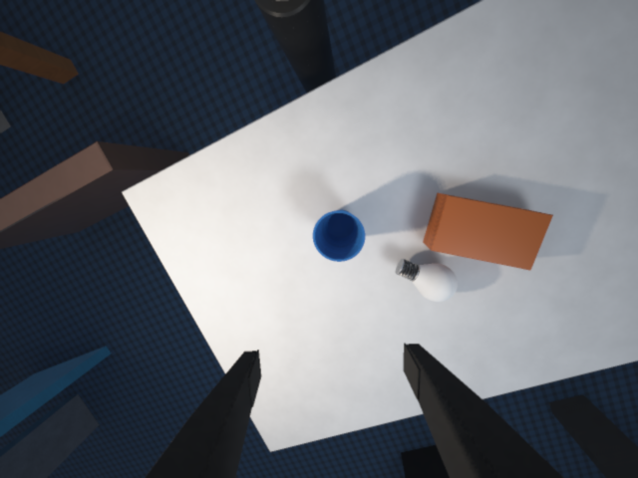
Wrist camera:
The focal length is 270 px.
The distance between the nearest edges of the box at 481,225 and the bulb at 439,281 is 2 centimetres.
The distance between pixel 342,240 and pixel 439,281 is 15 centimetres.
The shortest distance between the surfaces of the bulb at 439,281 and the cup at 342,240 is 7 centimetres.
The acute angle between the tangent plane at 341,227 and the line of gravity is 90 deg.
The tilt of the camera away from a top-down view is 15 deg.
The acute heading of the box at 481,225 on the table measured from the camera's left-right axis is 10 deg.
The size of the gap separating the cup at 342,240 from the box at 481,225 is 10 centimetres.
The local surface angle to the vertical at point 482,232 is 90 deg.
